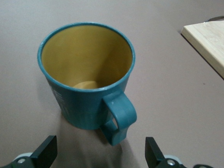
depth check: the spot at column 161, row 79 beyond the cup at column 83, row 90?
Yes.

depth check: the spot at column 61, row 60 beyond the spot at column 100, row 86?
No.

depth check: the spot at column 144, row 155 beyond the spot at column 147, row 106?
No.

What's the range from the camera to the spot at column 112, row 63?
18 centimetres.

